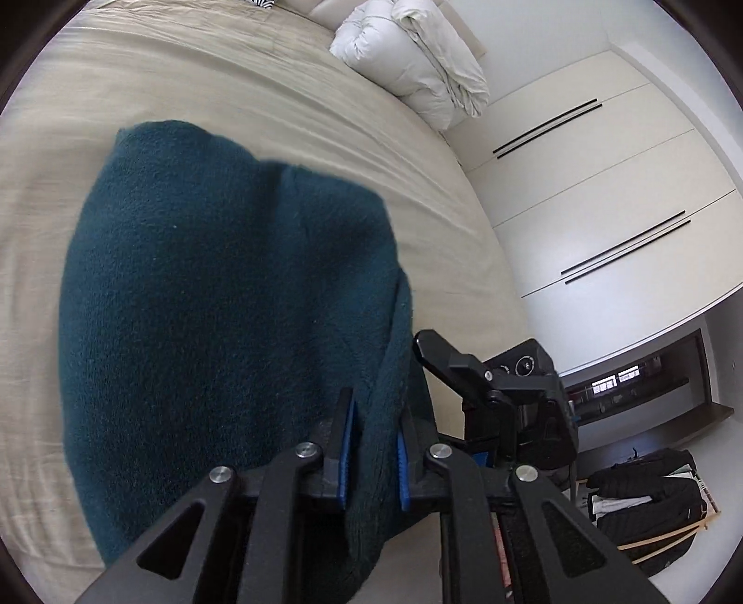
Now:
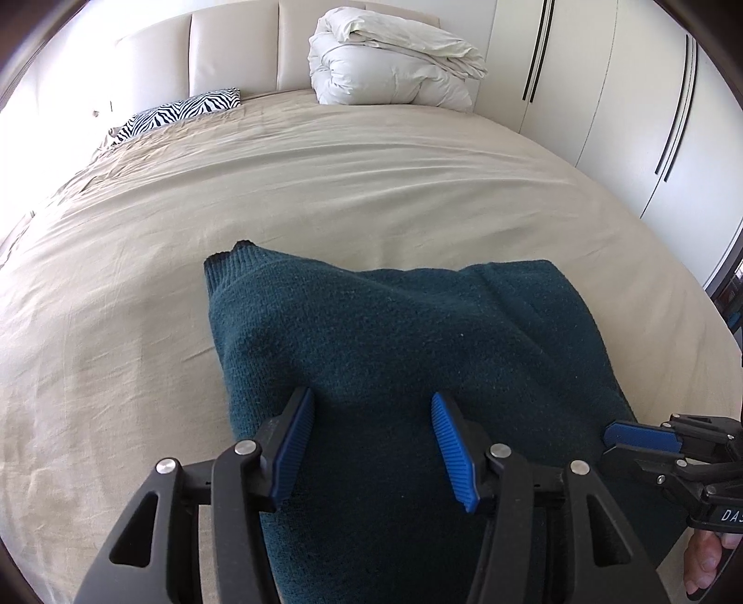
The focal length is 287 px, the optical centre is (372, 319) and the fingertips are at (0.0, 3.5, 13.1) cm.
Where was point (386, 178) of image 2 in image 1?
[332, 151]
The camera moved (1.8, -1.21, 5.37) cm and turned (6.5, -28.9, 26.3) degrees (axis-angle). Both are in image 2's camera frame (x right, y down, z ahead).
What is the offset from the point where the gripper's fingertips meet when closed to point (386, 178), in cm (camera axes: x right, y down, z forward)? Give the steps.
In image 1: (332, 151)
Lens distortion: too large to triangulate
Estimated depth ≈ 30.8 cm
Right of the camera ≈ 1.7 cm
Down from the camera ≈ -16.6 cm
Offset = (right, down, depth) - fingertips = (1.7, -16.6, 30.8) - (0.0, 3.5, 13.1) = (1.7, -20.1, 17.7) cm
Is that point where the fingertips would close? no
